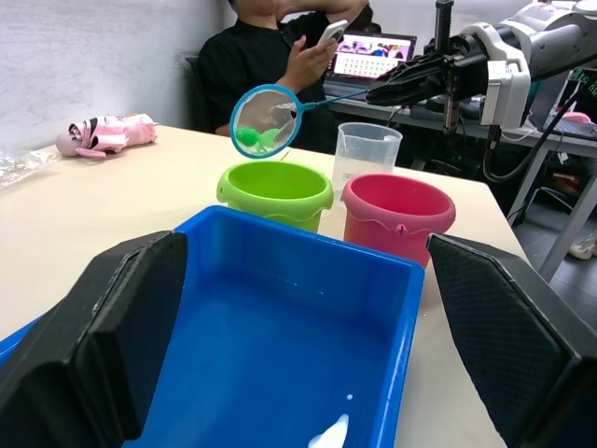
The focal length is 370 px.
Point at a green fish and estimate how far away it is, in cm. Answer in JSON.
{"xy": [247, 135], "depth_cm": 38.8}
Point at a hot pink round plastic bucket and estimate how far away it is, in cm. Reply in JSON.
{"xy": [398, 217], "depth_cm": 32.9}
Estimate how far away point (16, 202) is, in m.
0.493
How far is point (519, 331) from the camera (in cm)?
6.4
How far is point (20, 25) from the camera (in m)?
0.602
